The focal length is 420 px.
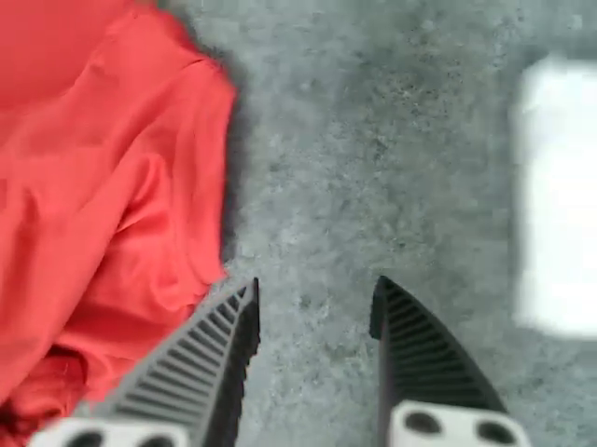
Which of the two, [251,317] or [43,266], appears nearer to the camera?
[251,317]

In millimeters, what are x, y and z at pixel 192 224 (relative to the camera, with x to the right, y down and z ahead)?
(-42, 2, 186)

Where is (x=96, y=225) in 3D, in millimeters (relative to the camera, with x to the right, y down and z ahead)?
(-81, 3, 178)

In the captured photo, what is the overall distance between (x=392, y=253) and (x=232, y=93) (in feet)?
0.384

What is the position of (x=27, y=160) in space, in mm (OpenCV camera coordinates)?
(-113, -26, 184)

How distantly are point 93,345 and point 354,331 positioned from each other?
0.135 m

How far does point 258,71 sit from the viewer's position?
204mm

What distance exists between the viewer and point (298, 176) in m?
0.217

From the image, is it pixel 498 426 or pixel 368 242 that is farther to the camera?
pixel 368 242

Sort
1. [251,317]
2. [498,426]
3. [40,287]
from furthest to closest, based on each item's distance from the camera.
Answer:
[40,287], [251,317], [498,426]

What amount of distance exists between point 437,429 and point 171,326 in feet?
0.558

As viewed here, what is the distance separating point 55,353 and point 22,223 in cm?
6.1

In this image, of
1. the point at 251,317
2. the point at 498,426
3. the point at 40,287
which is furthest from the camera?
the point at 40,287

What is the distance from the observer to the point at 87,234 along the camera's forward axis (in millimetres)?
179

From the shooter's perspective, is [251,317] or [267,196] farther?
[267,196]

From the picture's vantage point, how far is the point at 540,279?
235 millimetres

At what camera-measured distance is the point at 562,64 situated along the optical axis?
0.657ft

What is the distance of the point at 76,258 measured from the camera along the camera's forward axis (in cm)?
18.0

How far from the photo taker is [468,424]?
0.235ft

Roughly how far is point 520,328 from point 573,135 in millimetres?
110

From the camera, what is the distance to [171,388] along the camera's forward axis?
8.5 centimetres

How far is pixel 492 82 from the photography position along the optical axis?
0.668 feet

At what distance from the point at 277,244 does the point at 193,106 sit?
83 mm
